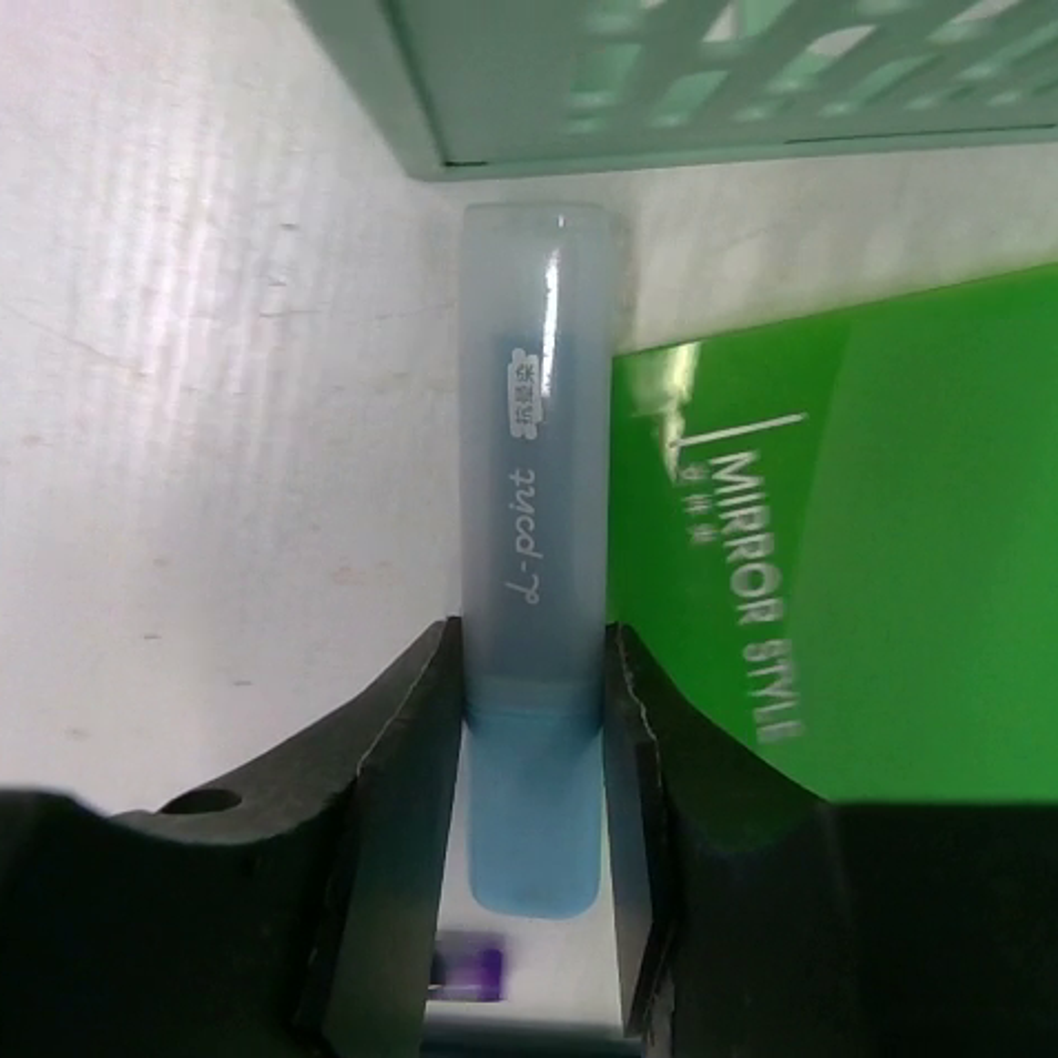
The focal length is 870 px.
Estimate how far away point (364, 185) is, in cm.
13.7
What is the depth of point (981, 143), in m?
0.14
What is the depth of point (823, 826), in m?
0.03
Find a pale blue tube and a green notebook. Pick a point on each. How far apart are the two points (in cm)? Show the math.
Pale blue tube: at (537, 265), depth ≈ 12.2 cm
Green notebook: at (948, 542), depth ≈ 15.2 cm
Difference in the image plane ≈ 8.1 cm
Depth difference = 15.2 − 12.2 = 3.0 cm
Straight-line distance = √(difference in the image plane² + depth difference²) = √(8.1² + 3.0²) = 8.6 cm
